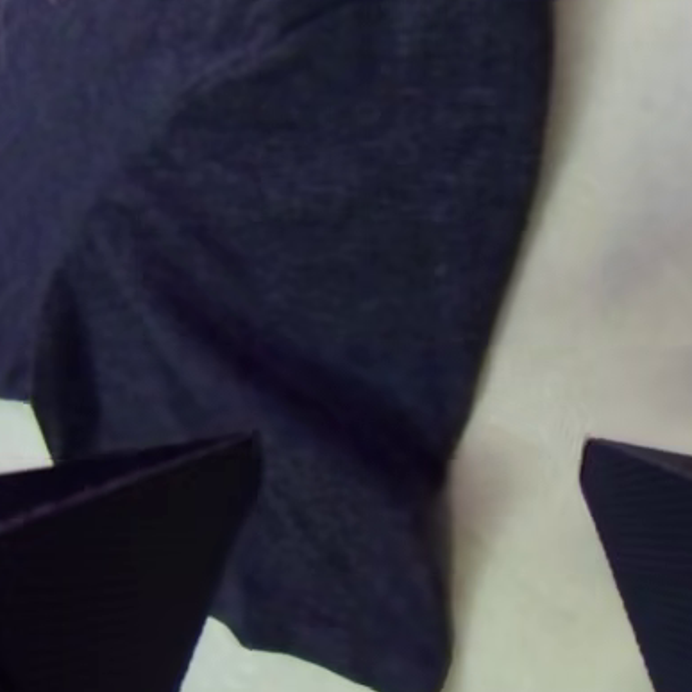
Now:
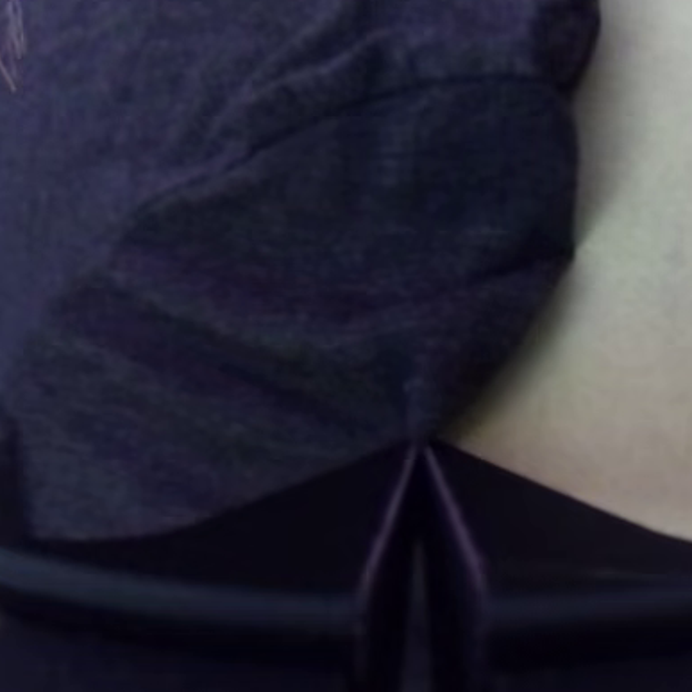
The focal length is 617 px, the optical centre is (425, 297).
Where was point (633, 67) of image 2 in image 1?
out of view
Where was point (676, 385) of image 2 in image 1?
[650, 209]
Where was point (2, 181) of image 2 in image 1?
[51, 82]
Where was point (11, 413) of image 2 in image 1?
[76, 286]
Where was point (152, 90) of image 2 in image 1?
out of view
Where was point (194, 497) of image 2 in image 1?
[249, 330]
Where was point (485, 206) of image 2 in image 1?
[486, 64]
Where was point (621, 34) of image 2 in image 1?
out of view
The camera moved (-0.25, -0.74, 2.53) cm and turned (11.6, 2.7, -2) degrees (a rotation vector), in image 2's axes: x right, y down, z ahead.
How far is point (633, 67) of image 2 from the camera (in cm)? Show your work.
In image 1: out of view, so can't triangulate
Depth by eye ~ 10.9 cm
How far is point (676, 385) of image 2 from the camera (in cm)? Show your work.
In image 1: (650, 209)
Lens distortion: too large to triangulate
Depth by eye ~ 10.3 cm
